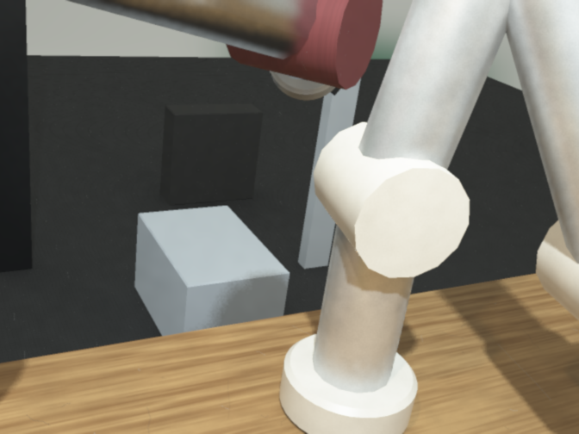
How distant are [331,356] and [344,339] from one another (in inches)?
0.75

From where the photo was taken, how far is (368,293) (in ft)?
1.544

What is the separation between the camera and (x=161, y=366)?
55.6 centimetres

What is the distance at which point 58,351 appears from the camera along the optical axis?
1893 mm

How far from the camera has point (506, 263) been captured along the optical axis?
108.10 inches

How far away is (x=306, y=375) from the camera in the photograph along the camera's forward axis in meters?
0.514

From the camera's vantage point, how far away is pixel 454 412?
1.820 feet

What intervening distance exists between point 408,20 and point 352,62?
0.501ft

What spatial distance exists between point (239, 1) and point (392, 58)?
0.107 m

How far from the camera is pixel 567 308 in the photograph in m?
0.465

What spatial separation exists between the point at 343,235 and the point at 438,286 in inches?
82.91

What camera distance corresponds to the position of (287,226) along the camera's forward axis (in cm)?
277.8

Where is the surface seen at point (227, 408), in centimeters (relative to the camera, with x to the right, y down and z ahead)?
(-4.5, 14.1, 52.3)

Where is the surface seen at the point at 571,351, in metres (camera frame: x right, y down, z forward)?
(0.256, 0.123, 0.657)

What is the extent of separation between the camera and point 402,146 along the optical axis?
1.414ft

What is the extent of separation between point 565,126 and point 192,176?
96.55 inches

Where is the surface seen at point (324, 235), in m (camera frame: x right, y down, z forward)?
(0.120, 0.064, 2.460)

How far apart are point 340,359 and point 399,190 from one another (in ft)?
0.456
